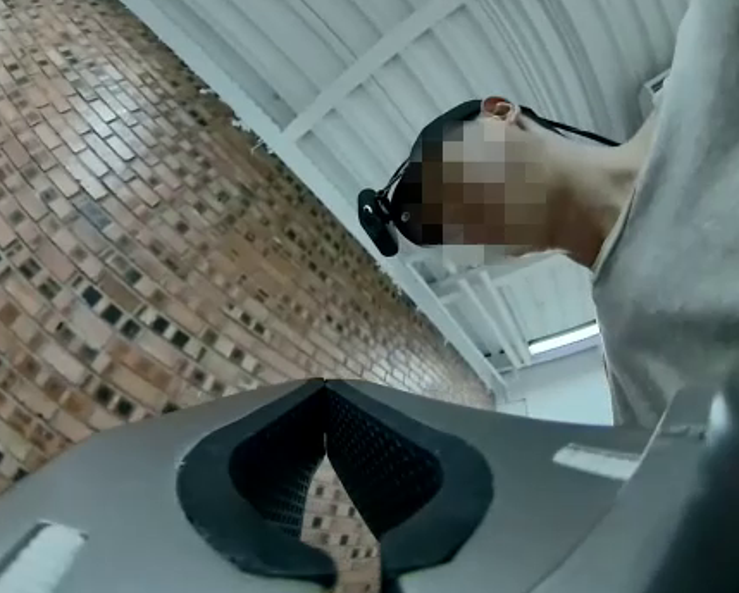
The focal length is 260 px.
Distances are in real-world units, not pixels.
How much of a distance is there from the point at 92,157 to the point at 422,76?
1.530 m

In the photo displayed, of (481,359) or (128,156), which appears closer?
(128,156)

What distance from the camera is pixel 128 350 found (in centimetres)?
48.4

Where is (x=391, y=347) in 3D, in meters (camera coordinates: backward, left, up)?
(-1.457, -0.123, -0.277)

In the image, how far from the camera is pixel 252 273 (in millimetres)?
853

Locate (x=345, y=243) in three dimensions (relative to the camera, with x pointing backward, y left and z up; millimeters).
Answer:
(-1370, 125, 279)

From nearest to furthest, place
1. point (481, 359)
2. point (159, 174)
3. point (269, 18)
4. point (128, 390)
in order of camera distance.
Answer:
point (128, 390)
point (159, 174)
point (269, 18)
point (481, 359)

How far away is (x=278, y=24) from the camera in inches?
34.50

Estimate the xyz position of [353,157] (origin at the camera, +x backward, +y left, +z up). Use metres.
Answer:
(-1.504, 0.075, 0.879)

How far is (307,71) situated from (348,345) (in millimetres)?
1502

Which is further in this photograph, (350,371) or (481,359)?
(481,359)

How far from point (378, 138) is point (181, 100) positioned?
110.2 centimetres

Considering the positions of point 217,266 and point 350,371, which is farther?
point 350,371

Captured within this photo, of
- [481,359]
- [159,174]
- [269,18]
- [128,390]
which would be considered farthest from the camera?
[481,359]

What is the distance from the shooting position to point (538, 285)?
205.3 cm

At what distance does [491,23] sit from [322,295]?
1.582 m

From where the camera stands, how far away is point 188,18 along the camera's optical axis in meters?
0.756

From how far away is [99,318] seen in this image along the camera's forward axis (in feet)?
1.421

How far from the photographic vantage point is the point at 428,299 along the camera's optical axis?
6.078ft

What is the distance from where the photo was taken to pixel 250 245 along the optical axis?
870 mm

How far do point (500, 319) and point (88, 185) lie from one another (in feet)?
8.549

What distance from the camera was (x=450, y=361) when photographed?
2.081 meters

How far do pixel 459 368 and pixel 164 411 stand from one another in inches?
82.01
